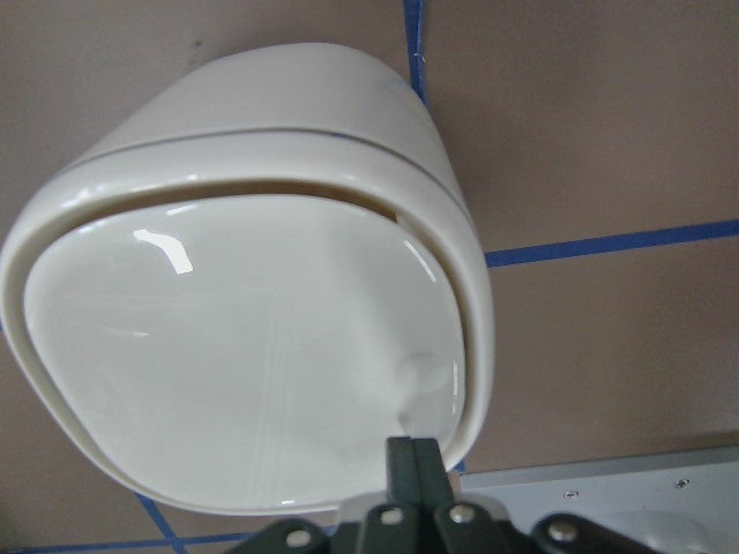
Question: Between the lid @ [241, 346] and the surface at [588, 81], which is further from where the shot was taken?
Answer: The surface at [588, 81]

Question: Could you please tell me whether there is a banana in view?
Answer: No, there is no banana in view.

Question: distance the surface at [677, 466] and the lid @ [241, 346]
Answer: 0.368 m

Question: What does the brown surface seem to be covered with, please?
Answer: It seems to be covered with brown paper or cardboard.

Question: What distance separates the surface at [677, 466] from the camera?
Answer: 0.380 m

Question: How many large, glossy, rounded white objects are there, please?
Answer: Just one.

